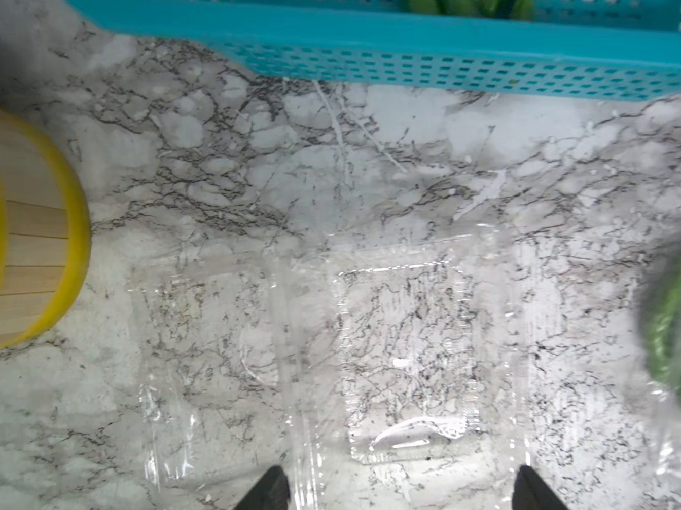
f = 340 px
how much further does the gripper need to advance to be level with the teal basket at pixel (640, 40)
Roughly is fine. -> 4 inches
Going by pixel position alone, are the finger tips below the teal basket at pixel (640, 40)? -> Yes
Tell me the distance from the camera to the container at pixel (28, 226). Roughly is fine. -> 8 inches
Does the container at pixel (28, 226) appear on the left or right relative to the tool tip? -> Left
